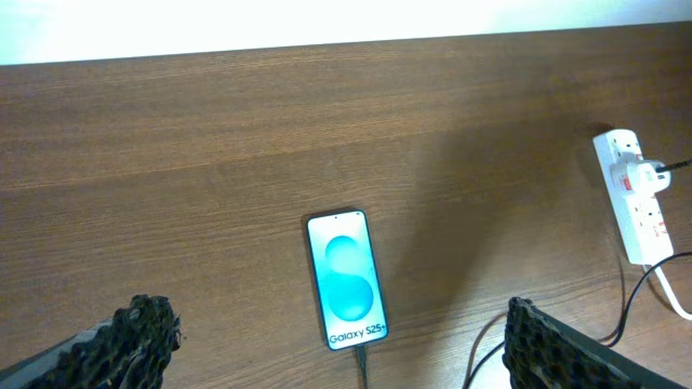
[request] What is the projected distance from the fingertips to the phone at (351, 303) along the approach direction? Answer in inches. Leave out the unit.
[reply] 9.8
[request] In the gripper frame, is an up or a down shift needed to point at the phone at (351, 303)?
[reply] down
